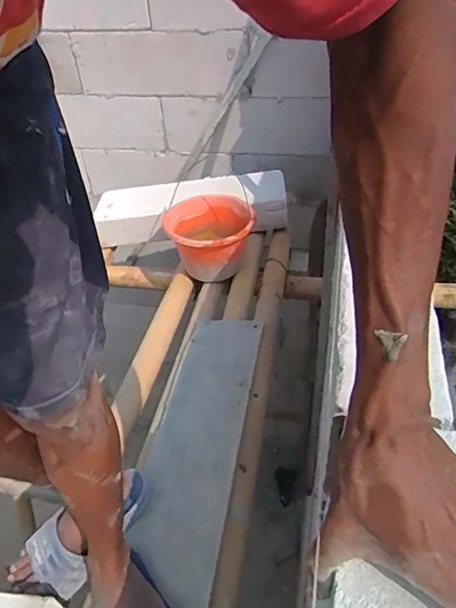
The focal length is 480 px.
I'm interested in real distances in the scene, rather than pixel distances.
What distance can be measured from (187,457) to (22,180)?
669 millimetres

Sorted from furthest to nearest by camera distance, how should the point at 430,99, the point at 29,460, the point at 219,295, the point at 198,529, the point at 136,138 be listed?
the point at 136,138, the point at 219,295, the point at 198,529, the point at 29,460, the point at 430,99

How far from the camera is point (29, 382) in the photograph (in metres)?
0.412

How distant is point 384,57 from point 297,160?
1.447m

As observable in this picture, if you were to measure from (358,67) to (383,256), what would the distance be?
10.9 centimetres

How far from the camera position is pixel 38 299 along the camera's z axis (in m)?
0.398

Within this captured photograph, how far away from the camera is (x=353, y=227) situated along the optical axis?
0.302 m

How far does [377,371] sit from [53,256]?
27.7 cm

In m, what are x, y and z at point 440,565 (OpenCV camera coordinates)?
(0.127, 0.156, 0.284)

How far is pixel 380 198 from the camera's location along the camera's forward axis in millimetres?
276

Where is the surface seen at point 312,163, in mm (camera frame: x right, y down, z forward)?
(287, -481, 1625)

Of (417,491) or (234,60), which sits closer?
(417,491)

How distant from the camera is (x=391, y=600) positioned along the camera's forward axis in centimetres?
30.2

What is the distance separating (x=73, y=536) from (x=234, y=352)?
0.490 m

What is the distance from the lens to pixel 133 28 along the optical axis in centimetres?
147.5

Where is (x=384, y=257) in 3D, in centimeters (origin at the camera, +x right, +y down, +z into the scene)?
(9.3, -2.8, 28.3)

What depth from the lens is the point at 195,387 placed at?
102.2 centimetres

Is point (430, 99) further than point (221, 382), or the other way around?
point (221, 382)

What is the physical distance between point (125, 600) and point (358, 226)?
2.080 feet

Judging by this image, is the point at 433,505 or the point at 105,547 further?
the point at 105,547

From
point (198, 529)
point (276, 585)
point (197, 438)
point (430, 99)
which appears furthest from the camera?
point (276, 585)

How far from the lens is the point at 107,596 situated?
2.164 ft

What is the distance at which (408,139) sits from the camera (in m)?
0.263
